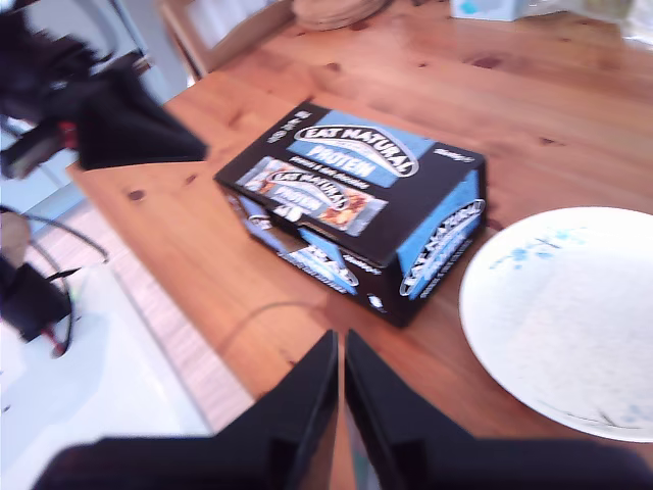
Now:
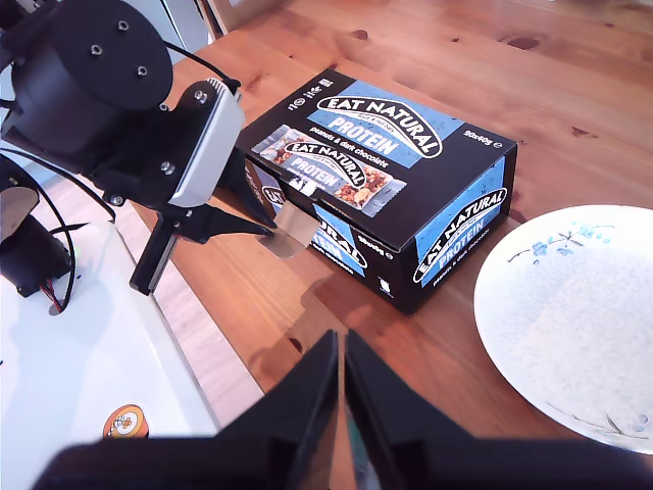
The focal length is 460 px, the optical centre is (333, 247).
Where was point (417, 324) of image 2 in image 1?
[410, 336]
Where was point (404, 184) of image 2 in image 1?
[384, 203]
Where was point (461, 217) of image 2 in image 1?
[441, 230]
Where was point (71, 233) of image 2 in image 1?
[67, 278]
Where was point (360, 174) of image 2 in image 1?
[342, 196]
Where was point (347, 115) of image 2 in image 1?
[325, 143]
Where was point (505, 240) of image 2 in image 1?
[485, 248]
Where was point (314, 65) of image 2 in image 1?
[292, 99]
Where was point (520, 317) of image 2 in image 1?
[507, 321]
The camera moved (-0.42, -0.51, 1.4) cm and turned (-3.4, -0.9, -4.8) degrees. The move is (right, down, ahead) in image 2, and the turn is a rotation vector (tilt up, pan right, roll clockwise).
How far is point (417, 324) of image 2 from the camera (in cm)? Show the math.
In image 1: (410, 336)
Lens distortion: small
Corrected for the turn = (410, 336) rotated by (3.4, 0.9, 4.8) degrees = (410, 315)
Disparity in y = 315 − 324 = -9 px, too small to triangulate
Estimated depth ≈ 38.5 cm
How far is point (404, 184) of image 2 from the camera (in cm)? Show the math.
In image 1: (384, 203)
Lens distortion: small
Corrected for the turn = (384, 203) rotated by (3.4, 0.9, 4.8) degrees = (396, 180)
Disparity in x = 396 − 404 = -8 px, too small to triangulate
Estimated depth ≈ 36.1 cm
